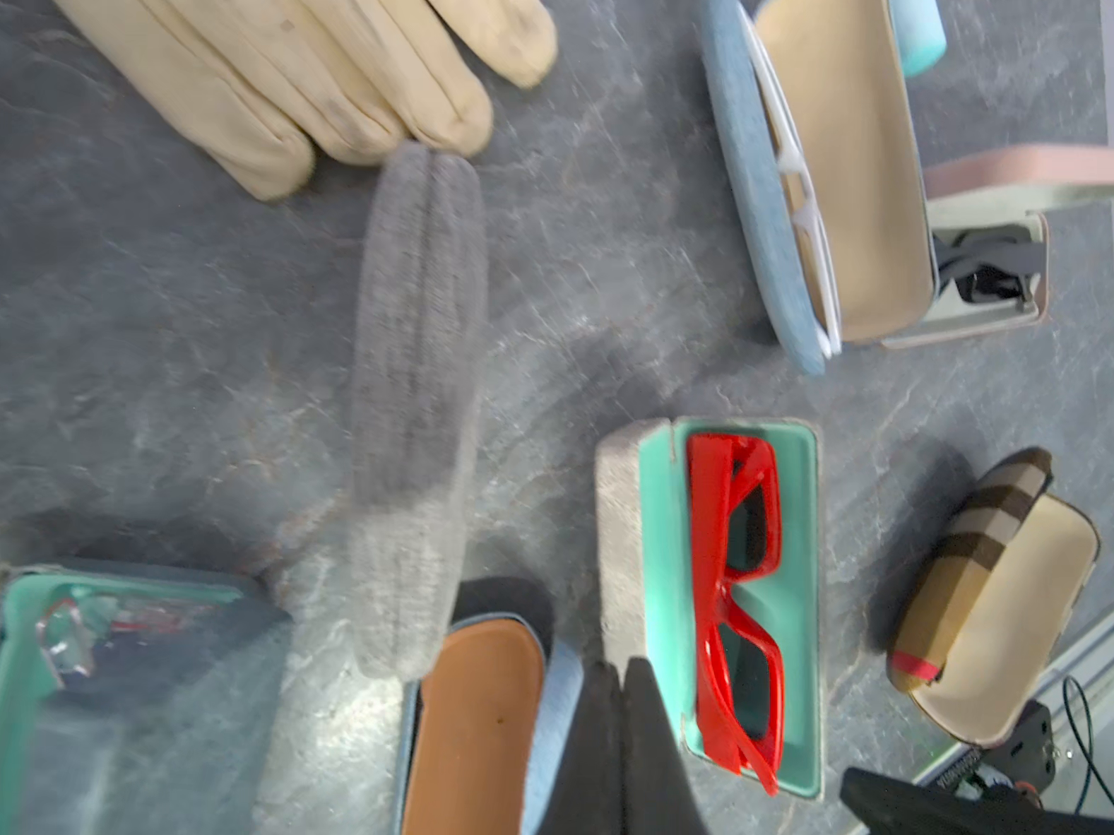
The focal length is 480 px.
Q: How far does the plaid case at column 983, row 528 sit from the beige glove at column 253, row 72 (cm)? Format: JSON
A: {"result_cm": 37.9}
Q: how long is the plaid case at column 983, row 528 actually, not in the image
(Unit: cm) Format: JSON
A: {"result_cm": 15.2}
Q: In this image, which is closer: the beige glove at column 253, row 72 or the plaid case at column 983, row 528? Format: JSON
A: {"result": "beige glove"}
